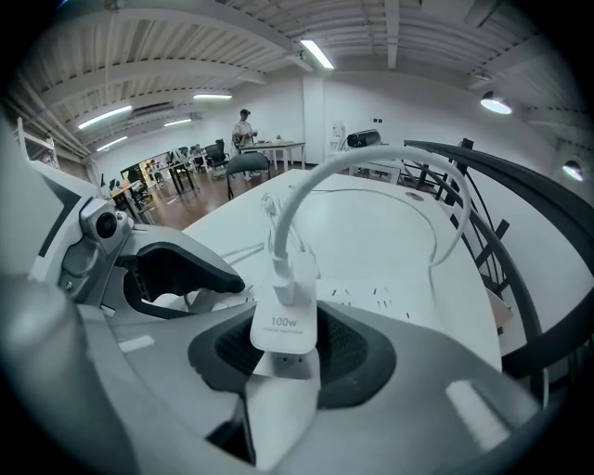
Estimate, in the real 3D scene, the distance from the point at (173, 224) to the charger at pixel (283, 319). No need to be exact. 275 cm
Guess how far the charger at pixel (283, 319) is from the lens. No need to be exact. 7 cm
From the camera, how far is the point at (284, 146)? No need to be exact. 218 cm
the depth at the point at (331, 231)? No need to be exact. 25 cm
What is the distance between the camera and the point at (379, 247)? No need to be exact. 21 cm
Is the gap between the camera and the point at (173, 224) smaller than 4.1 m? yep
